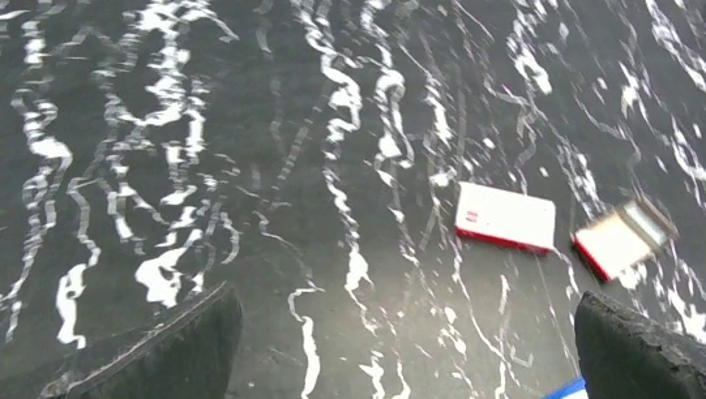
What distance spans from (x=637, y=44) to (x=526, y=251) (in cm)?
27.5

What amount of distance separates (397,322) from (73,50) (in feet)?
1.146

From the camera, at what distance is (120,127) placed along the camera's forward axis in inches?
17.46

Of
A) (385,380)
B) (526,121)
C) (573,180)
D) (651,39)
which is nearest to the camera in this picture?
(385,380)

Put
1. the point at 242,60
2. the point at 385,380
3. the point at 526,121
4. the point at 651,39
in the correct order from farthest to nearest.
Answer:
1. the point at 651,39
2. the point at 242,60
3. the point at 526,121
4. the point at 385,380

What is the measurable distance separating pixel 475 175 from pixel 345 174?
0.099 m

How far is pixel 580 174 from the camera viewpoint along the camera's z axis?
16.90 inches

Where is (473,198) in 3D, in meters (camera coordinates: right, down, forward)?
(0.086, 0.000, 0.399)

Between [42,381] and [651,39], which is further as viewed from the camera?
[651,39]

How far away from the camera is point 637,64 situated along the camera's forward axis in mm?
506

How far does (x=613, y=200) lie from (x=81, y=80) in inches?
16.75

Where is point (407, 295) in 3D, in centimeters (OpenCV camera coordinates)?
(3.7, 6.3, 36.6)

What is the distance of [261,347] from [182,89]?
0.754 feet

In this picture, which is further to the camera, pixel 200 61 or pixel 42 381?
pixel 200 61

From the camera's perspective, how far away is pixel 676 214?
1.340ft

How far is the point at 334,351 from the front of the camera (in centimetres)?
34.4

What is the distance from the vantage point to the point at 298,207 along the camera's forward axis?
0.404 meters

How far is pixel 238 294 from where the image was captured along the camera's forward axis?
366 millimetres

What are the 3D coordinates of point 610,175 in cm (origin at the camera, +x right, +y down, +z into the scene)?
(20.3, -1.9, 42.9)

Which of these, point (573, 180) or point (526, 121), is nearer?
point (573, 180)

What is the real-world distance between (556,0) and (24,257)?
0.507 m

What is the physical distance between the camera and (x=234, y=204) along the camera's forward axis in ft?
1.330

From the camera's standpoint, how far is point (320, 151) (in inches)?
17.13
